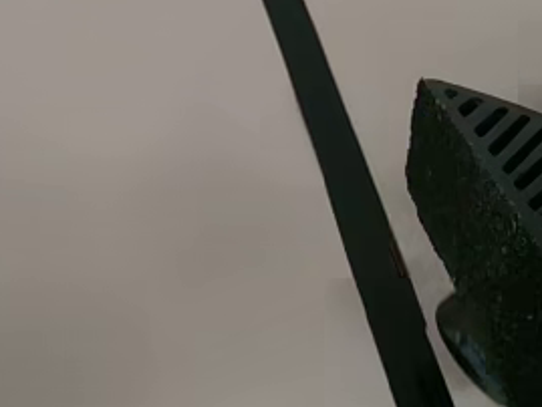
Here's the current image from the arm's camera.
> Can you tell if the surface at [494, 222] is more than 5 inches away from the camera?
no
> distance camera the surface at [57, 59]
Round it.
About 15 inches.
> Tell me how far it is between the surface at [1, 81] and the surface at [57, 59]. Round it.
They're about 1 inch apart.
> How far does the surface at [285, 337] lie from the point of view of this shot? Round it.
Depth: 12 inches.
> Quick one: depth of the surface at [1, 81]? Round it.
15 inches or so.
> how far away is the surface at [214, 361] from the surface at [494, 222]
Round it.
Around 8 inches.
